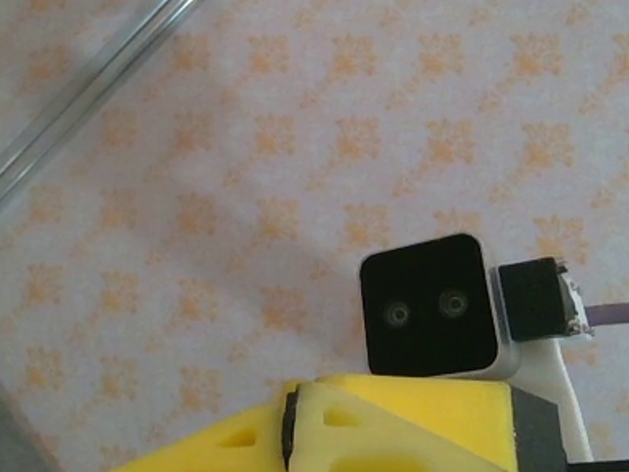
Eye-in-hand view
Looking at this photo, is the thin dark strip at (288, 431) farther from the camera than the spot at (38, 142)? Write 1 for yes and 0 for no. 0
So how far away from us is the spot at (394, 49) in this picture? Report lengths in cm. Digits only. 68.1
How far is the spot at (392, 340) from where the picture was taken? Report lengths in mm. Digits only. 198
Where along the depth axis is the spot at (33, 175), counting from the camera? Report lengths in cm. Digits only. 74.4
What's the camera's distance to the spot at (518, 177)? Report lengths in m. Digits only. 0.647
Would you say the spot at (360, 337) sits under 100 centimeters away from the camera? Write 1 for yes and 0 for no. 1
